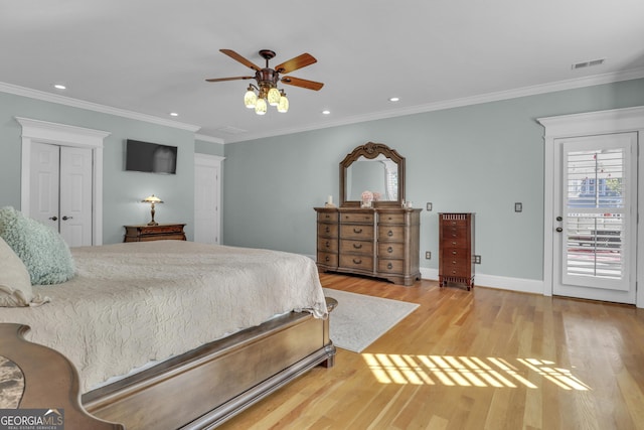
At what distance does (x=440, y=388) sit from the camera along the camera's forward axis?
6.79ft

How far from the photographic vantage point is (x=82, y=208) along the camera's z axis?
16.5ft

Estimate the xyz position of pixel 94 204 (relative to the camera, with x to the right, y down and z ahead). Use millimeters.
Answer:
(-3382, -149, 5078)

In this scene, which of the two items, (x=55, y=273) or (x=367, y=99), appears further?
(x=367, y=99)

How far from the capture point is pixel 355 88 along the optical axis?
426 centimetres

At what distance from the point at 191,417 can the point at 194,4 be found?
106 inches

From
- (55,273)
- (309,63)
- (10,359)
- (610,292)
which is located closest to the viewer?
(10,359)

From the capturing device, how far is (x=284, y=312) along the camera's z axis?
207 centimetres

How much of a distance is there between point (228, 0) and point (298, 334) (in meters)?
2.38

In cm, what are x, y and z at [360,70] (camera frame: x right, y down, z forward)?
(42, -157, 373)

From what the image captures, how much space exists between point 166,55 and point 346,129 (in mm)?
3096

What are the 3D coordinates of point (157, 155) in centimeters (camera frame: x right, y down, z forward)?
(-274, -99, 569)

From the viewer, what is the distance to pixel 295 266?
220 centimetres

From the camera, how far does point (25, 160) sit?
174 inches

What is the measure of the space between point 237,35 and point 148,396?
2.76m

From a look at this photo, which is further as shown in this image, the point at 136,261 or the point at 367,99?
the point at 367,99

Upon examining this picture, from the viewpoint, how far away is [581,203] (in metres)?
3.95

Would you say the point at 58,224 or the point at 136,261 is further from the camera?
the point at 58,224

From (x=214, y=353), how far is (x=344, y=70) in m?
3.17

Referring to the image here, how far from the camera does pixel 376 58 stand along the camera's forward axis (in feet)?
11.3

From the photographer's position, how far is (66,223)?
4879 mm

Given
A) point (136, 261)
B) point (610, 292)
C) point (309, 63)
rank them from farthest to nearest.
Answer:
point (610, 292) > point (309, 63) > point (136, 261)

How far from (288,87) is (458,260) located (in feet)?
10.2
